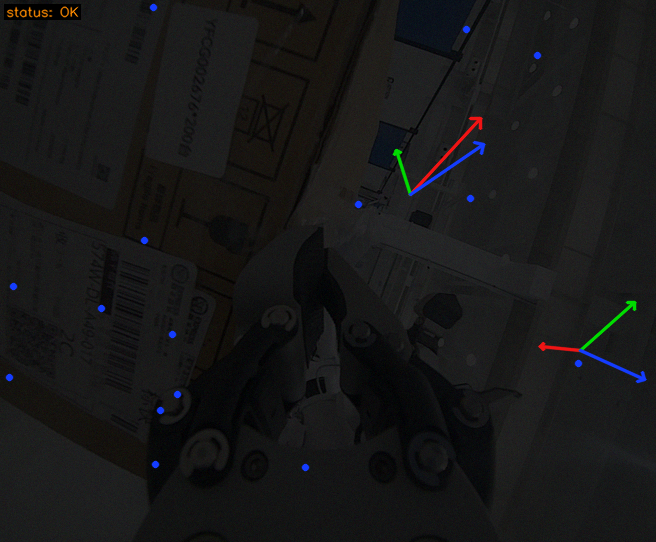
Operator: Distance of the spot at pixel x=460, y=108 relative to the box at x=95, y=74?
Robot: About 6.599 m
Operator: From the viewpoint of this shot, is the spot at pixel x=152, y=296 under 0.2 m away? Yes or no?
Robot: Yes
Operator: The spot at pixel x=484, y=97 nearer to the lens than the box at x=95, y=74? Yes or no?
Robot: No
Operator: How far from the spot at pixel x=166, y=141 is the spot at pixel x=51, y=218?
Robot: About 0.057 m
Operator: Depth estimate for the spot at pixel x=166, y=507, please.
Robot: About 0.055 m
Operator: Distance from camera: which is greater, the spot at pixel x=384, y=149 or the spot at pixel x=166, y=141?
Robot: The spot at pixel x=384, y=149
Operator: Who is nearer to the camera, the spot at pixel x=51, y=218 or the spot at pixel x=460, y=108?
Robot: The spot at pixel x=51, y=218
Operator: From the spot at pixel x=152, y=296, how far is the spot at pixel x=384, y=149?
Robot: About 4.408 m
